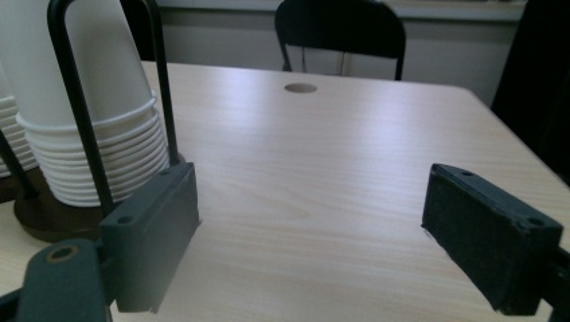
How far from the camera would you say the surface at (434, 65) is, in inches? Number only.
54.4

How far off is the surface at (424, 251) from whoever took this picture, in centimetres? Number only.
17.1

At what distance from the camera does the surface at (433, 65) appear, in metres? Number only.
1.382

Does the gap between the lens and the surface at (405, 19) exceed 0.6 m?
yes

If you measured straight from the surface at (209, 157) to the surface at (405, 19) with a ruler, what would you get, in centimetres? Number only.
138.9

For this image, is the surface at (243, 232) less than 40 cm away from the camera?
yes

